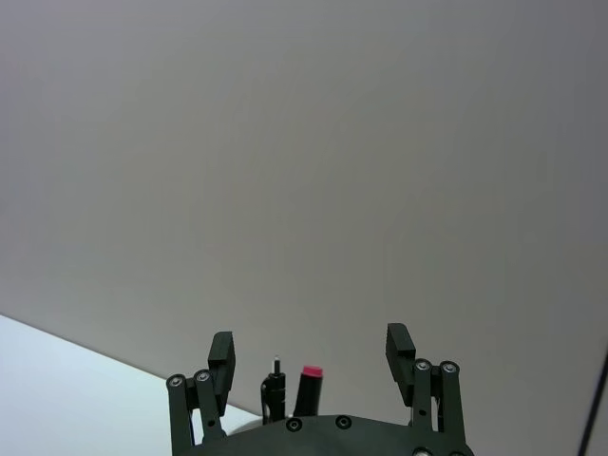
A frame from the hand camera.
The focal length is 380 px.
Tell me which of pixel x=589, y=391 and pixel x=522, y=34 is more distant from the lens. Answer: pixel x=589, y=391
How far away from the viewer does pixel x=307, y=351 sit? Round it. Answer: 35 cm
Can you tell how far pixel x=287, y=375 is from the camera? Round it. Answer: 37 cm
What's the length of the vector from pixel x=186, y=348 to pixel x=307, y=351? Round it. Answer: 15 cm
What distance separates pixel x=186, y=348 from the camera? Round it. Answer: 42 cm
depth from camera for pixel x=514, y=224
Round it. Answer: 24 cm
